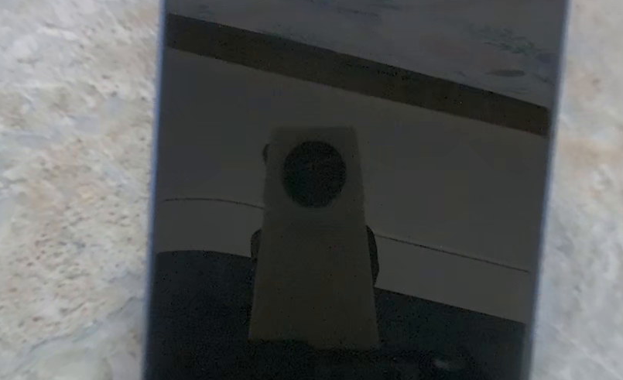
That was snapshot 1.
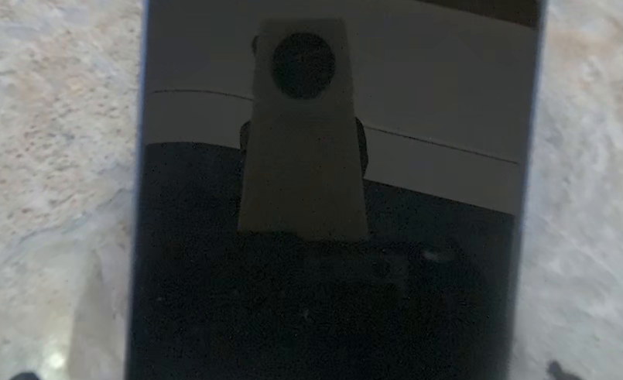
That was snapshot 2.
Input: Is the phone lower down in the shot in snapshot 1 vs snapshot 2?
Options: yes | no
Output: yes
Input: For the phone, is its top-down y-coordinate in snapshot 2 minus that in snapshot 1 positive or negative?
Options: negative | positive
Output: negative
